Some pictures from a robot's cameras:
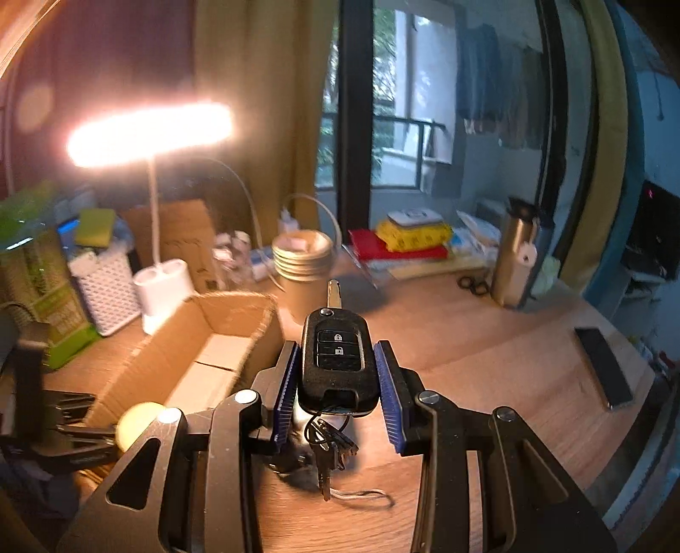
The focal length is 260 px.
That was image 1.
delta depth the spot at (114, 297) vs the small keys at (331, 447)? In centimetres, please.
19.8 cm

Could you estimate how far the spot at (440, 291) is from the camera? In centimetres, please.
41.7 cm

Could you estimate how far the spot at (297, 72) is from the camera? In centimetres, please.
35.3 cm

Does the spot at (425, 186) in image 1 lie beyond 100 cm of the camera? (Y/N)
Y

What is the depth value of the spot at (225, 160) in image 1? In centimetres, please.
40.4 cm

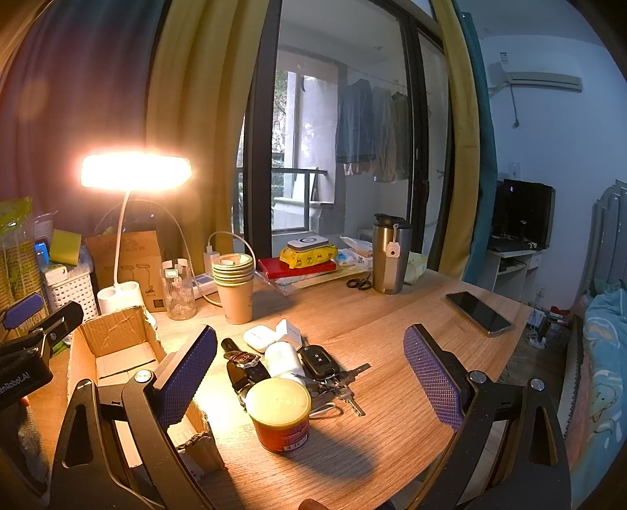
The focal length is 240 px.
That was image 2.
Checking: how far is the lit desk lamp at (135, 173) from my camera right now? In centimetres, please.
23.3 cm

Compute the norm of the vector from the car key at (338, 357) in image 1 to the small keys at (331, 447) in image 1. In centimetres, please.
4.2 cm

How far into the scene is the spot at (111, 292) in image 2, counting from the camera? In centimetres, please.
32.9 cm

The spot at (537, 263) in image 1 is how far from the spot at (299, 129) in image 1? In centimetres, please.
44.8 cm

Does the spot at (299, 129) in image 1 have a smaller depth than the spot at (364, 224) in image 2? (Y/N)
Y

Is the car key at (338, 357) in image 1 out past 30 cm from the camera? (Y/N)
N

